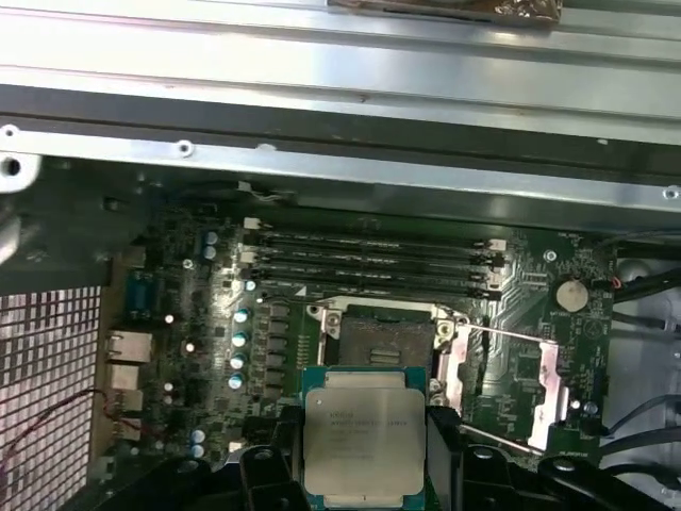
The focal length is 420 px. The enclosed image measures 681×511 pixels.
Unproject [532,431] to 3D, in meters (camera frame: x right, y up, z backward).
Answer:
(0.104, -0.091, -0.225)

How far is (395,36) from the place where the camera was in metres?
0.294

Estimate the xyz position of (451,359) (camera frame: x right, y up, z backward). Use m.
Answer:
(0.070, -0.061, -0.262)

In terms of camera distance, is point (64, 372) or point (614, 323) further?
point (614, 323)

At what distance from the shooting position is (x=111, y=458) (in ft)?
0.809

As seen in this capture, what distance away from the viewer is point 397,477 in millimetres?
151

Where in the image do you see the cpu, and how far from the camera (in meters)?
(364, 445), 0.150 meters

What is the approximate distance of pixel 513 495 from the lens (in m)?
0.094

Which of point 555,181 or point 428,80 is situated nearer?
point 555,181

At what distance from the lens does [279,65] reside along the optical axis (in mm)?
290

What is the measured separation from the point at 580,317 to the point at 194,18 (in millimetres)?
326

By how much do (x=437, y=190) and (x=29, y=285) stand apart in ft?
0.530

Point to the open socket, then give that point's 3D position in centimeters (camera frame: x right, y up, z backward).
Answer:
(383, 343), at (2.8, -5.2, -26.7)

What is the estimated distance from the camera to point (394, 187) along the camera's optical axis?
0.123 m

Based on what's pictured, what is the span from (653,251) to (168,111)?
12.28 inches

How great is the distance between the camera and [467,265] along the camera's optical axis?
266 mm

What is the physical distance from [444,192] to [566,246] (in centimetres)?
18.7

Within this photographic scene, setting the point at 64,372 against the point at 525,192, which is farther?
the point at 64,372

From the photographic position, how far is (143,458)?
26.7 cm
